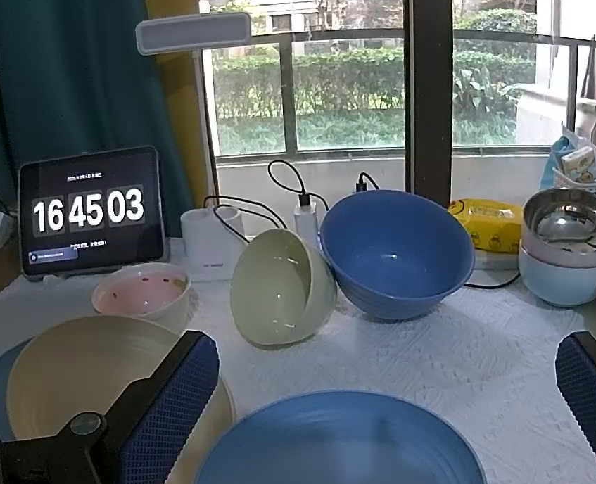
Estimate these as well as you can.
The camera sees pixel (352, 50) at a depth of 192.5 centimetres.
The camera sees pixel (309, 445) at a depth of 31.2 centimetres.
The camera sees pixel (318, 5) at a depth of 182.9 centimetres.
The camera sees pixel (48, 253) at a depth of 59.1 centimetres.
